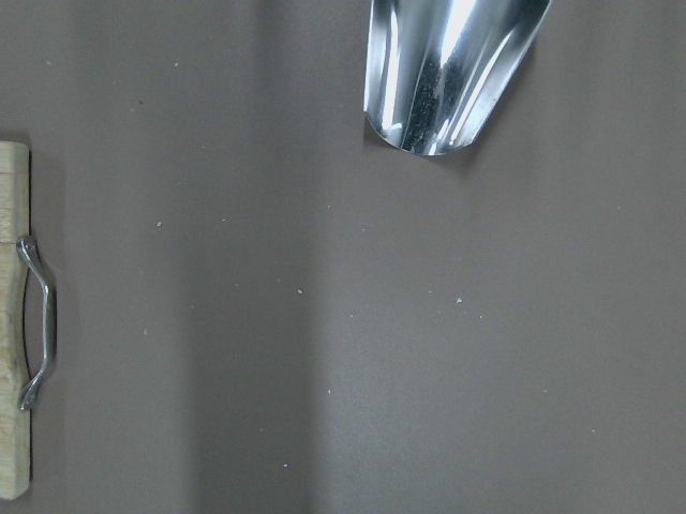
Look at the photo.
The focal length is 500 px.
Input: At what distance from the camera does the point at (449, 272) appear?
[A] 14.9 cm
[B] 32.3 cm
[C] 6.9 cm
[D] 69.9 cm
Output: B
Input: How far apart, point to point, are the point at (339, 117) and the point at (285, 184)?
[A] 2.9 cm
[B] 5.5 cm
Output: B
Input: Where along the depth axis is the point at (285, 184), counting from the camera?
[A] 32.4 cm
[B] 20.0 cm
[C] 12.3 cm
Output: A
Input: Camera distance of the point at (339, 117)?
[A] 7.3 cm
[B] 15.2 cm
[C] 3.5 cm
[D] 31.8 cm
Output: D
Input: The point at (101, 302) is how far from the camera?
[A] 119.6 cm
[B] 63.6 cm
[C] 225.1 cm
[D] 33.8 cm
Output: D
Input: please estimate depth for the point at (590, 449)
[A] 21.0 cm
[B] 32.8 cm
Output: B
